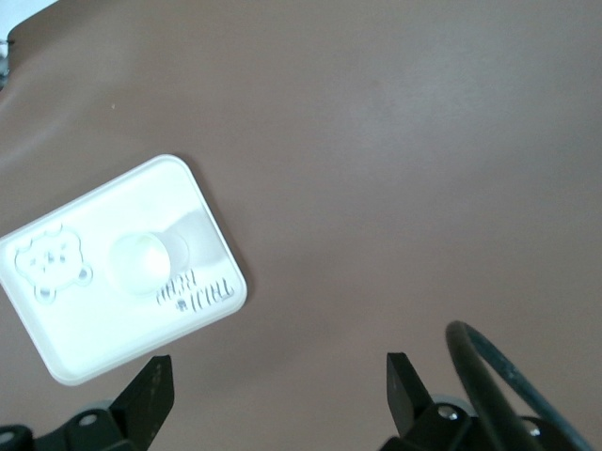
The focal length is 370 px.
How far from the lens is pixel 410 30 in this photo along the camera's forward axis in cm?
43.1

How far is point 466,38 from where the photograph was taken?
1.402 ft

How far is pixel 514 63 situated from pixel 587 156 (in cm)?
14.1

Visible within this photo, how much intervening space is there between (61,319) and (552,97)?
69.6 cm

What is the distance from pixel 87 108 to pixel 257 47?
235 mm

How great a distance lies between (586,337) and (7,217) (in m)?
0.775

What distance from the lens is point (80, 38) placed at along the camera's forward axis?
1.515 feet

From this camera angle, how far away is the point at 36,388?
20.32 inches

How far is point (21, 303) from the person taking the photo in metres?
0.503

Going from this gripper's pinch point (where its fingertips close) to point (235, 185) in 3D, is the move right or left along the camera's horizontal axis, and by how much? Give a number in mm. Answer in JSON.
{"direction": "left", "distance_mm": 76}

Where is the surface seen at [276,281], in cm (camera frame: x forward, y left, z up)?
(47.4, 3.5, -7.1)

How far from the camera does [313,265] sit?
46.8cm

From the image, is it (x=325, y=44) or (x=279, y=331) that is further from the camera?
(x=279, y=331)

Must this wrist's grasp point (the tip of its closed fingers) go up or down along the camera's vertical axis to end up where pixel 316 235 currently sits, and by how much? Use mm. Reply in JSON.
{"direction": "up", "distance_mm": 49}

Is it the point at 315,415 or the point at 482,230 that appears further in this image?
the point at 315,415

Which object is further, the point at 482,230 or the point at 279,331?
the point at 279,331

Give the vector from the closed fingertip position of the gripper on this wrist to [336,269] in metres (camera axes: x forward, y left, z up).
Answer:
(0.302, -0.053, 0.006)

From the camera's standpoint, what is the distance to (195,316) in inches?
19.10

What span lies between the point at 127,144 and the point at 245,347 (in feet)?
1.014

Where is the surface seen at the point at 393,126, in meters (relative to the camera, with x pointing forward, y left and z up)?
(0.444, -0.110, 0.123)

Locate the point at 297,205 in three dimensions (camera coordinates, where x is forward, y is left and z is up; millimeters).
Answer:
(462, 7, 28)

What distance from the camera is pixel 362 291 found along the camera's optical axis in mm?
466

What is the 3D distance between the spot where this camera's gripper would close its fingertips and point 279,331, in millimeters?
326

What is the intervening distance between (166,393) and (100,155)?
426 millimetres

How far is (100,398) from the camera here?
510mm
